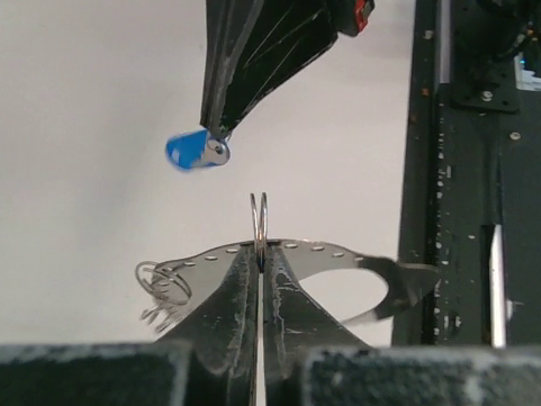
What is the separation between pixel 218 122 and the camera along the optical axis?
23.7 centimetres

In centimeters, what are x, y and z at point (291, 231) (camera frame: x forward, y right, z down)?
(45.8, 2.0, 2.7)

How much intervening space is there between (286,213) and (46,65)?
33.7cm

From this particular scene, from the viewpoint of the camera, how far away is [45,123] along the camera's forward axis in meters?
0.519

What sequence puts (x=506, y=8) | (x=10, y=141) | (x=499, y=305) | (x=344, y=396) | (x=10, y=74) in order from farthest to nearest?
(x=10, y=74) > (x=10, y=141) > (x=506, y=8) > (x=499, y=305) > (x=344, y=396)

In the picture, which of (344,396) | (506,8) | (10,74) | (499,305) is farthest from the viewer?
(10,74)

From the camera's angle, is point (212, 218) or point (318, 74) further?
point (318, 74)

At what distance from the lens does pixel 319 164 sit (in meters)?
0.493

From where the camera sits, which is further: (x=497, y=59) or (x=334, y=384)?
(x=497, y=59)

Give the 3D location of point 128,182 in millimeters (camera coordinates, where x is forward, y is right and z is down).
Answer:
(483, -142, -20)

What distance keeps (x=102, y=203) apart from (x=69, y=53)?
8.45 inches

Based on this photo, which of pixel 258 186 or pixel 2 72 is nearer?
pixel 258 186

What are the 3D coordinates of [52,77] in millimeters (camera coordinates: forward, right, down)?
(550, -251, -145)

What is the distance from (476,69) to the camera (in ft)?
1.757

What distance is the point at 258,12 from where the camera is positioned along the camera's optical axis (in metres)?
0.207

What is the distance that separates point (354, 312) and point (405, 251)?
0.078 meters

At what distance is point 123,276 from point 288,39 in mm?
287

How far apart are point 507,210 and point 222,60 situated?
352 mm

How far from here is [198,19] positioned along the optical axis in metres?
0.593

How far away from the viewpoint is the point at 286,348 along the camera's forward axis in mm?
75

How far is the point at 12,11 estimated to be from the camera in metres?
0.602

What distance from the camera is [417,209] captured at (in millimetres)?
473

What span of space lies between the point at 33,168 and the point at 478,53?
497 mm
